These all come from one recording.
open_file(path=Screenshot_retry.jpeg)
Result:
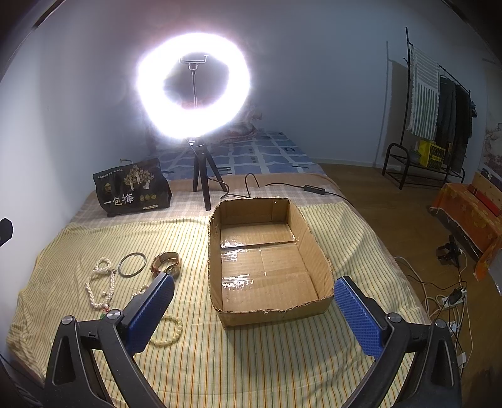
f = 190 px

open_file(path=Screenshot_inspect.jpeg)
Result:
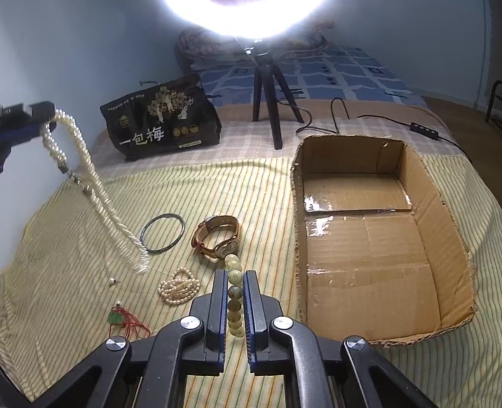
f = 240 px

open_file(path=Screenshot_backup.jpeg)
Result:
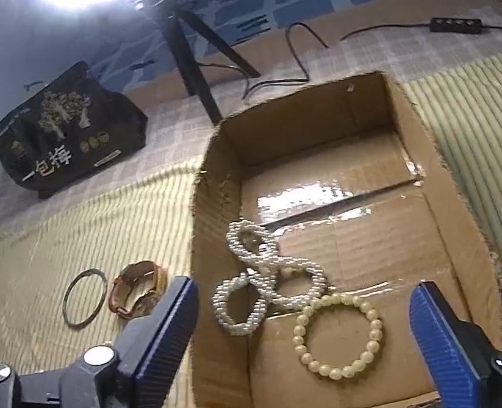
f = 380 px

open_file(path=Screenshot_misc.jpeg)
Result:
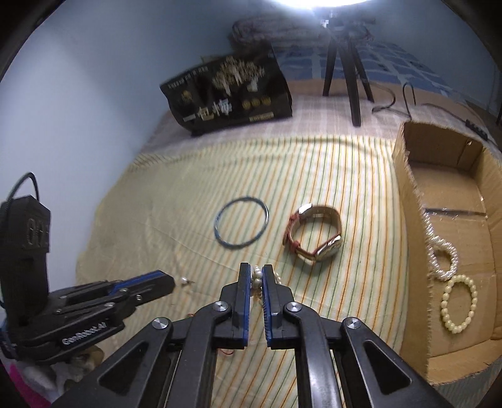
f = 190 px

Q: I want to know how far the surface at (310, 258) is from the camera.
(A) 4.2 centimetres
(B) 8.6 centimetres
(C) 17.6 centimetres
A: (C) 17.6 centimetres
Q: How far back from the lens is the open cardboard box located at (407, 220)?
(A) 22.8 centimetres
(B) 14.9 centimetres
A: (B) 14.9 centimetres
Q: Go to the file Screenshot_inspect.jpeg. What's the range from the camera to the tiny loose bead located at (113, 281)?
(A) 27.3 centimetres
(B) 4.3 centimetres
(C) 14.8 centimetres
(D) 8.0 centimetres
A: (A) 27.3 centimetres
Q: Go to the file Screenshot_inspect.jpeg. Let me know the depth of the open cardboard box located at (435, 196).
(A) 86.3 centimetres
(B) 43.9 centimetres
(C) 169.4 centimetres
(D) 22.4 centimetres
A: (D) 22.4 centimetres
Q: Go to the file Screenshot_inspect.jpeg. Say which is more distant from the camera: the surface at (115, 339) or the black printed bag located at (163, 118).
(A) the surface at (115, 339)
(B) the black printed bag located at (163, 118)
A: (B) the black printed bag located at (163, 118)
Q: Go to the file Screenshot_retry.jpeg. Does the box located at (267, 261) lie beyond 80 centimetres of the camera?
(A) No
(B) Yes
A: (A) No
